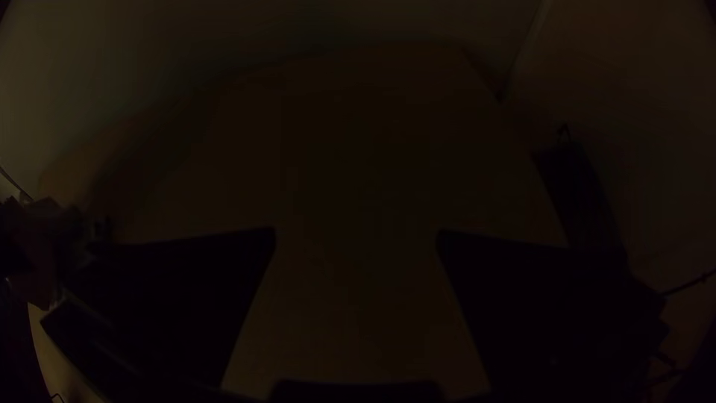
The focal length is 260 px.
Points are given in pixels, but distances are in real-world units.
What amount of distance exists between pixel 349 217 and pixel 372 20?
0.317 metres

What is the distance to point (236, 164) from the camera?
28.3cm

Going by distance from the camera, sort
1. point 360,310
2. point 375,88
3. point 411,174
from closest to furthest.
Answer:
point 360,310, point 411,174, point 375,88

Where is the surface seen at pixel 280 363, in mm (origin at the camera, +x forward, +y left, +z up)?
(180, 70, -178)

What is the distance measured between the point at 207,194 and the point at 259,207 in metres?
0.073

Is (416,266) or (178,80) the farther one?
(178,80)

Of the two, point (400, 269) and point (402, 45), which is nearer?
point (400, 269)

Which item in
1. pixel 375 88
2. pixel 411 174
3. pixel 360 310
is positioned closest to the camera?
pixel 360 310

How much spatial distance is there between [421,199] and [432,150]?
0.063 m

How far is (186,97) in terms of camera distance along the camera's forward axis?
1.153ft

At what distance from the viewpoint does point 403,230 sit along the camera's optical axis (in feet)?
0.793

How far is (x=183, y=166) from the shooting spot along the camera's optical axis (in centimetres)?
28.5

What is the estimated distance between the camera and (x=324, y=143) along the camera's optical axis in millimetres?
292

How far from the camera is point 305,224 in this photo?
247 millimetres

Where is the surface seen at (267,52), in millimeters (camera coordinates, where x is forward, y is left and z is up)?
(373, 147, 194)

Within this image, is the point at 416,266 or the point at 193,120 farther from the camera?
the point at 193,120

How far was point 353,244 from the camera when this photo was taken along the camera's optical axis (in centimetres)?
23.7

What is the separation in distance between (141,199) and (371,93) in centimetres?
35.7

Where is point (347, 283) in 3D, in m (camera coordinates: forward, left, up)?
(0.219, 0.009, -0.103)

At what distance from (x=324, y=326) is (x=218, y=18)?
1.377 feet

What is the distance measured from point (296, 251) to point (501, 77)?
2.074ft

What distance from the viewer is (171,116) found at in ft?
1.093

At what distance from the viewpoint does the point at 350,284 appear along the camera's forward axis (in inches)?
8.59
